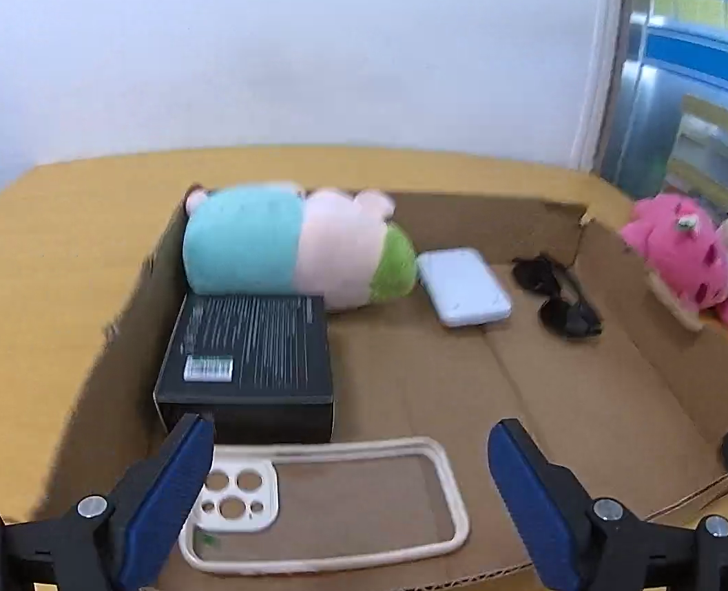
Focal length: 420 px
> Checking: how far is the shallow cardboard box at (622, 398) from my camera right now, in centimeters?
29.6 cm.
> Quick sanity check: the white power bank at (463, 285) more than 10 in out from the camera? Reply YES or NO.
YES.
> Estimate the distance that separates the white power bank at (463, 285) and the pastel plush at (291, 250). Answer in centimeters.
15.8 cm.
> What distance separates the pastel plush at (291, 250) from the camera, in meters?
0.301 m.
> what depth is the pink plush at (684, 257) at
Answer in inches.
16.1 in.
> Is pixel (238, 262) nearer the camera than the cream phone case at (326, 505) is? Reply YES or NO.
NO.
